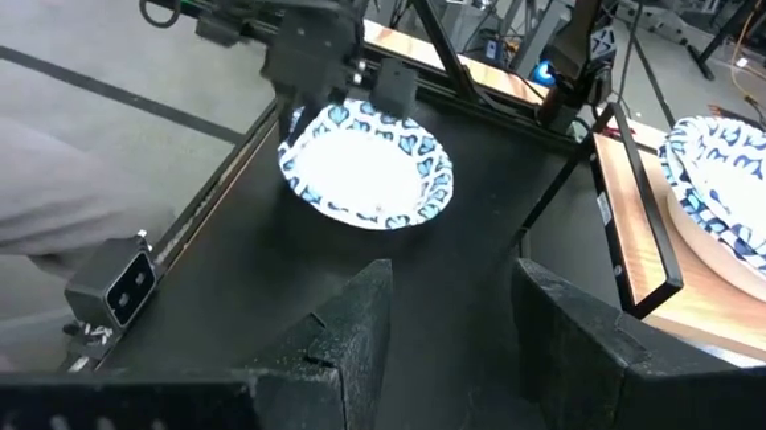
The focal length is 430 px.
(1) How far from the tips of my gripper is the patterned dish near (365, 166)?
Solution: 40.2 cm
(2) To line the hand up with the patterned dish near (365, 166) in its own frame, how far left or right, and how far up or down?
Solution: left by 7.5 cm and down by 7.1 cm
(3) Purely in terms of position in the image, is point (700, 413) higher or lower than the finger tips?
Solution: lower
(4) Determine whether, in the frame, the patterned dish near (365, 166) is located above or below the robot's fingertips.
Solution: above
